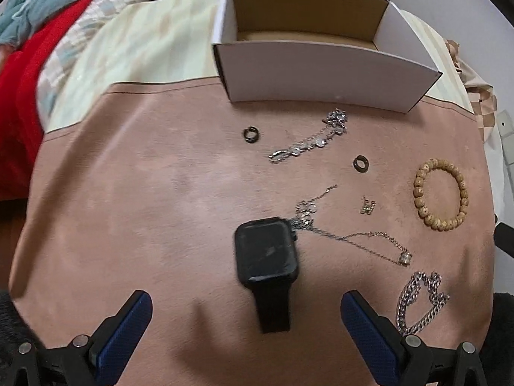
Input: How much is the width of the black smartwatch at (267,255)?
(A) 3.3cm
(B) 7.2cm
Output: A
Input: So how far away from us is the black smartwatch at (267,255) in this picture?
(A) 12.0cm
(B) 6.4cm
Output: A
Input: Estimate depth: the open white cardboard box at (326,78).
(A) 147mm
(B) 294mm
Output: A
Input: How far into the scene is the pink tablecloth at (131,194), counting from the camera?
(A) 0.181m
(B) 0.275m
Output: A
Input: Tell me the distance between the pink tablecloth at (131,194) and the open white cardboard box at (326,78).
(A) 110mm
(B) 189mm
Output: B
